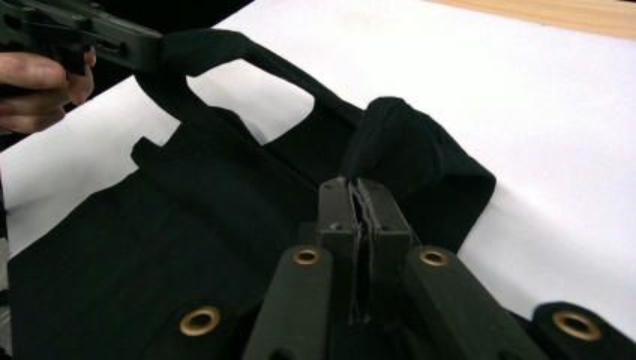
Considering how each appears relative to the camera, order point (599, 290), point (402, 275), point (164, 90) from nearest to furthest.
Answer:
point (402, 275) → point (599, 290) → point (164, 90)

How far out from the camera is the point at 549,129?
0.755ft

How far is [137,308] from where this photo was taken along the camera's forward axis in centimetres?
22.4

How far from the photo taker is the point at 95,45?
20.5 centimetres

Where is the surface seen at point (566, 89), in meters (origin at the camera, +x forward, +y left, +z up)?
(0.249, -0.191, 0.070)

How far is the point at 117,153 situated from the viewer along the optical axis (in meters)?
0.357

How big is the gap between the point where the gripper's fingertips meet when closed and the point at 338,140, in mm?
168

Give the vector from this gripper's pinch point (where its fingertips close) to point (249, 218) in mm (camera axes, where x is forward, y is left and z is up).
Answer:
(127, 59, -22)

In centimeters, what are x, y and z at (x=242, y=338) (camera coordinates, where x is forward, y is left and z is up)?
(5.5, 1.3, -2.7)

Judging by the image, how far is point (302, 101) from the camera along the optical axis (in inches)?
12.85

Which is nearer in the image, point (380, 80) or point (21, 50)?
point (21, 50)

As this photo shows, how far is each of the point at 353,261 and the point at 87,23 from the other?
23.0cm

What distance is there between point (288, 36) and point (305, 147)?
21.2 cm

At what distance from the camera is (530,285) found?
173 millimetres

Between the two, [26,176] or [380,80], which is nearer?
[380,80]

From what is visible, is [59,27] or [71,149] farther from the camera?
[71,149]

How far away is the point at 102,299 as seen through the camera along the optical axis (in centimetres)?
23.6

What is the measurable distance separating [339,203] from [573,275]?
15.9 cm

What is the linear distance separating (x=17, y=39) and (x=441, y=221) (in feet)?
0.921

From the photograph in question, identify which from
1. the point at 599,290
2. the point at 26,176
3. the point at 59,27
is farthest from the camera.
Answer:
the point at 26,176

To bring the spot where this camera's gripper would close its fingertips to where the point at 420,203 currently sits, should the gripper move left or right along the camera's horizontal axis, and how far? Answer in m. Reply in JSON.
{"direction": "right", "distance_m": 0.060}

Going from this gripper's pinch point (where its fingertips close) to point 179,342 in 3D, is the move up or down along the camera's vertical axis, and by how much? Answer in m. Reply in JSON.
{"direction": "down", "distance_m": 0.018}

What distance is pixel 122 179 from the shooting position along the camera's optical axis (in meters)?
0.327

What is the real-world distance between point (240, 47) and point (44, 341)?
0.245 metres

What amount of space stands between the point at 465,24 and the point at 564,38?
0.089m

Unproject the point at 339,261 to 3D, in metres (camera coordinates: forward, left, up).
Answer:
(0.077, -0.005, -0.019)

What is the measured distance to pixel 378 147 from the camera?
10.1 centimetres
